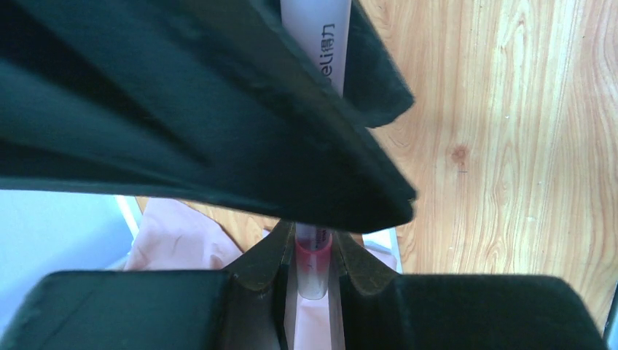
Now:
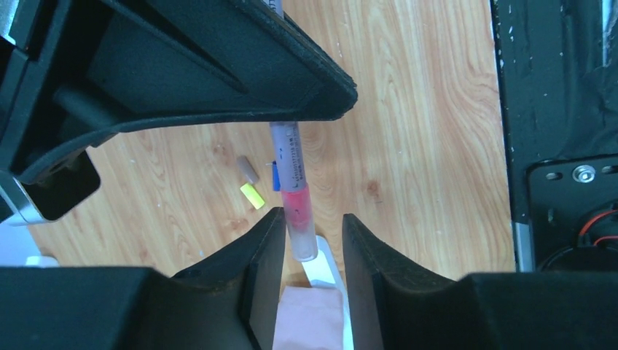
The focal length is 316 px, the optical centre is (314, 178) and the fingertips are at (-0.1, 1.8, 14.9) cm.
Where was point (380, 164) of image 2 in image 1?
[476, 127]
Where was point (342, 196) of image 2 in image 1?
[419, 157]
